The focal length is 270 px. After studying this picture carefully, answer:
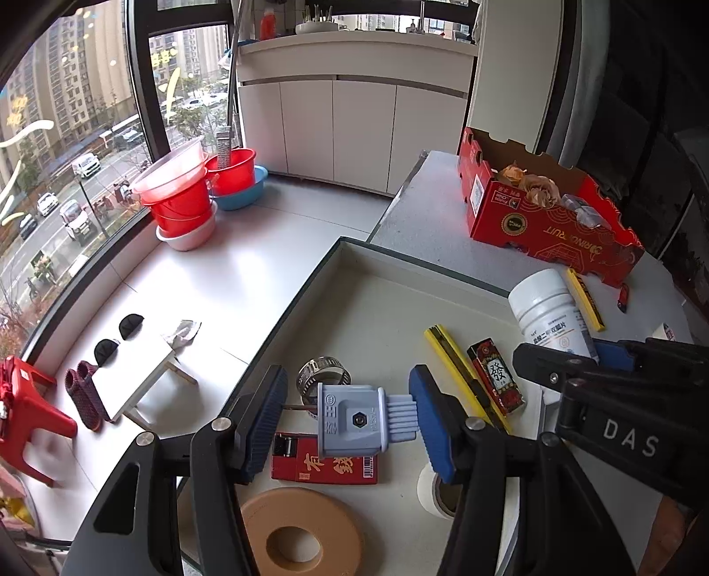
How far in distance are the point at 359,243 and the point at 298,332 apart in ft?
0.32

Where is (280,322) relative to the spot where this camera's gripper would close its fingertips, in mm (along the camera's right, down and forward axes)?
(-48, -20, 61)

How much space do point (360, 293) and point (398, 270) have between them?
0.04m

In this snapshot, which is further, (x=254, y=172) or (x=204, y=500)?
(x=254, y=172)

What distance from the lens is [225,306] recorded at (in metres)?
0.91

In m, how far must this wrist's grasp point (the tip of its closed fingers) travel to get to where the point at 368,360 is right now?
0.08

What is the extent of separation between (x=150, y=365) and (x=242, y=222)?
86.5cm

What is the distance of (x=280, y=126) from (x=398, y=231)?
1251 mm

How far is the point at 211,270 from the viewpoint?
3.340ft

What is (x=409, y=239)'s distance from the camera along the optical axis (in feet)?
1.00

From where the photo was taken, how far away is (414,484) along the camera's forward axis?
149 millimetres

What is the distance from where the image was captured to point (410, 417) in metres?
0.10

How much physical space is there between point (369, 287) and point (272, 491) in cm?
18.9

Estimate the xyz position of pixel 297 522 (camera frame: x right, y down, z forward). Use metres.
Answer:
(-0.030, 0.129, 0.119)

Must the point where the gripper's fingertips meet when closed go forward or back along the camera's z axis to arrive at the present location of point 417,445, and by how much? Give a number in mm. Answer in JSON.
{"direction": "forward", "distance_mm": 35}

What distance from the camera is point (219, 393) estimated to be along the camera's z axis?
0.71 m

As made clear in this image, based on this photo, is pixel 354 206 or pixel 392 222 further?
pixel 354 206

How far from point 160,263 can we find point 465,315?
4.236 ft

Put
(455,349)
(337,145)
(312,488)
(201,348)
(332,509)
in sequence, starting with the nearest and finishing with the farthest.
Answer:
(332,509), (312,488), (455,349), (201,348), (337,145)

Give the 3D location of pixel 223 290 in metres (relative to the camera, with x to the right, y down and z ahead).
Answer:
(-0.471, -0.045, 0.956)

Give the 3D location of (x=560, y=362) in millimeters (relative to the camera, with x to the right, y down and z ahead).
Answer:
(90, 25, 87)

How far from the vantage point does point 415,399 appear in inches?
4.24

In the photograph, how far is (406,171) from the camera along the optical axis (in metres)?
1.12

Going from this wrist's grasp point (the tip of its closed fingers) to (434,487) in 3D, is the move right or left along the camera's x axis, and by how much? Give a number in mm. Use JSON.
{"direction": "right", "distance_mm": 50}

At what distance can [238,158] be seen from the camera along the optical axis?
48.69 inches

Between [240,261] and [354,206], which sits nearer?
[240,261]

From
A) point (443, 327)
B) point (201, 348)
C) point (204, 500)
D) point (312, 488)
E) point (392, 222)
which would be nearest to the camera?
point (204, 500)
